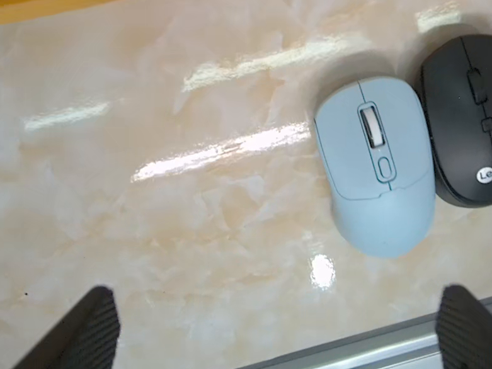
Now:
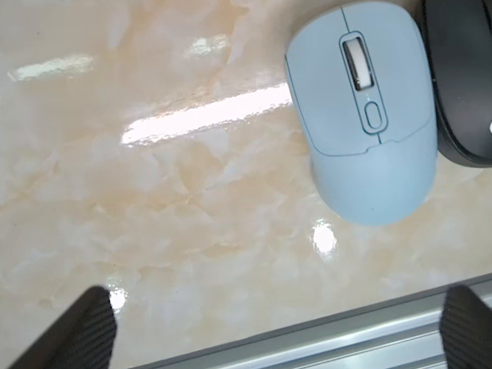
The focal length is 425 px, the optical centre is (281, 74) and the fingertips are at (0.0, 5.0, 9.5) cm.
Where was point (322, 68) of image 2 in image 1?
[343, 130]
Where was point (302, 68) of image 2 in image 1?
[327, 130]
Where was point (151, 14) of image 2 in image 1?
[208, 86]
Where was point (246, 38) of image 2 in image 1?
[281, 103]
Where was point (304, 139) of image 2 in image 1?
[328, 185]
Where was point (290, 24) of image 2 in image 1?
[317, 93]
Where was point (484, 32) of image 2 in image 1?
[469, 101]
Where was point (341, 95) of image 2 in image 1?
[359, 152]
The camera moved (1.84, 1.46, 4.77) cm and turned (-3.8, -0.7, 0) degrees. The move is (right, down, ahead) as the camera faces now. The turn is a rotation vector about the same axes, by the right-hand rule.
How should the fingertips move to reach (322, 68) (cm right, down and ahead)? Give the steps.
Match in image 1: (343, 130)
Lens distortion: small, but non-square pixels can throw off triangulation
Depth by eye ≈ 16.9 cm
Right of the camera = (x − centre x) × depth / focal length = (322 − 281) × 16.9 / 425 = 1.6 cm
Down from the camera = (y − centre y) × depth / focal length = (68 − 74) × 16.9 / 425 = -0.2 cm
Offset = (right, down, depth) − fingertips = (1.6, -0.2, 16.9) − (0.0, 5.0, 9.5) = (1.6, -5.2, 7.4) cm
Is that point where the fingertips would close? no
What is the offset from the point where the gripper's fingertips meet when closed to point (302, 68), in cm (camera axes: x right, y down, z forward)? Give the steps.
Match in image 1: (327, 130)
Lens distortion: small, but non-square pixels can throw off triangulation
Depth by eye ≈ 17.0 cm
Right of the camera = (x − centre x) × depth / focal length = (302 − 281) × 17.0 / 425 = 0.8 cm
Down from the camera = (y − centre y) × depth / focal length = (68 − 74) × 17.0 / 425 = -0.2 cm
Offset = (right, down, depth) − fingertips = (0.8, -0.2, 17.0) − (0.0, 5.0, 9.5) = (0.8, -5.2, 7.5) cm
Is that point where the fingertips would close? no
